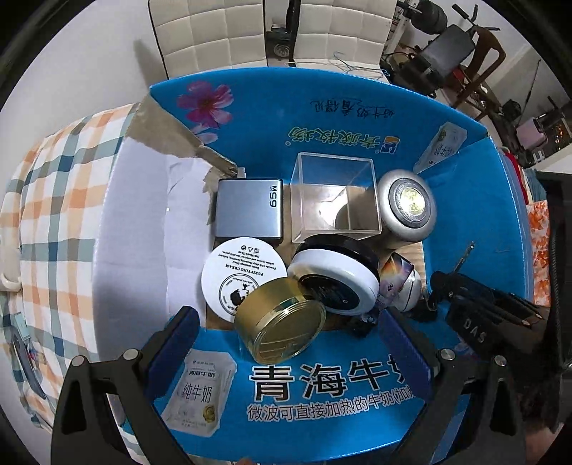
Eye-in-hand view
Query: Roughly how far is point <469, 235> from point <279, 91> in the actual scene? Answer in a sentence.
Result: The vector from point <469, 235> to point <279, 91> has a length of 221 mm.
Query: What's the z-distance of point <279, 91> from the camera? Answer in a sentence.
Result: The depth at point <279, 91> is 135 mm.
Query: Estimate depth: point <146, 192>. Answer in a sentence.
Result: The camera's distance to point <146, 192> comes out to 135 mm.
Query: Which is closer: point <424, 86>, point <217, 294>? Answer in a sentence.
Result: For point <424, 86> versus point <217, 294>, closer to the camera is point <217, 294>.
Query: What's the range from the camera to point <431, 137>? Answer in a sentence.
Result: Point <431, 137> lies at roughly 161 mm from the camera.
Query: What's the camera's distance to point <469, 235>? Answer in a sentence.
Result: Along the camera's viewing axis, point <469, 235> is 168 mm out.
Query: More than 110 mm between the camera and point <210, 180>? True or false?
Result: true
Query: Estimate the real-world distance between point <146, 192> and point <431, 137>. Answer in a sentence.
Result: The segment joining point <146, 192> and point <431, 137> has a length of 253 mm.
